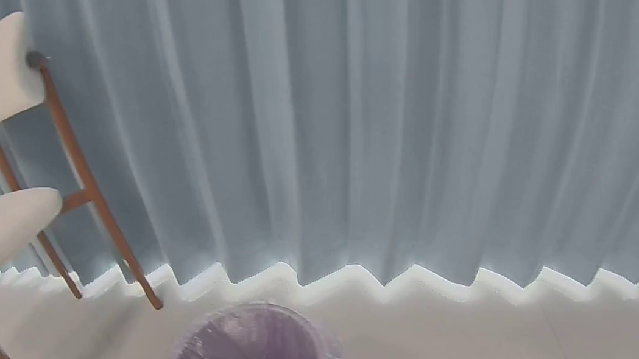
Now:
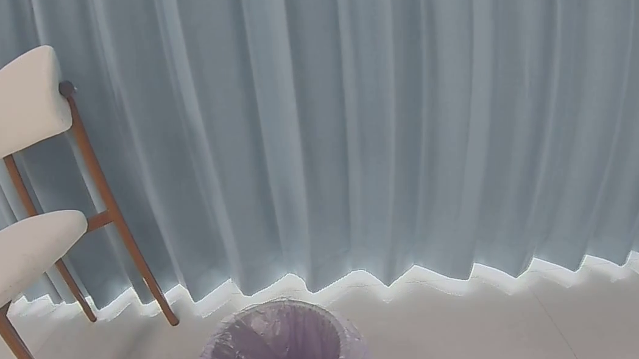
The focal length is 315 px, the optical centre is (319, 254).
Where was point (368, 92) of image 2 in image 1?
[377, 70]
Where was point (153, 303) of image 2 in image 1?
[136, 285]
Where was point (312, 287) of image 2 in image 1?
[303, 280]
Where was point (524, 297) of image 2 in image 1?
[529, 309]
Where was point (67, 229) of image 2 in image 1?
[37, 212]
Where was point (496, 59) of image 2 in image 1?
[527, 44]
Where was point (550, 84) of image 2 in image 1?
[585, 80]
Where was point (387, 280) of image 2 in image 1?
[384, 278]
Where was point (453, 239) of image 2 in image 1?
[460, 241]
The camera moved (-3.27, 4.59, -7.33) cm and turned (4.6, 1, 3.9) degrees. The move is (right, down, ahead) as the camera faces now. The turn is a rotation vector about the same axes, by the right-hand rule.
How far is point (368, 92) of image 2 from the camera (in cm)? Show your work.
Match in image 1: (377, 70)
Lens distortion: too large to triangulate
Depth ≈ 68.8 cm
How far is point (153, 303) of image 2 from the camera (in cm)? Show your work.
Match in image 1: (136, 285)
Lens distortion: too large to triangulate
Depth ≈ 105.3 cm
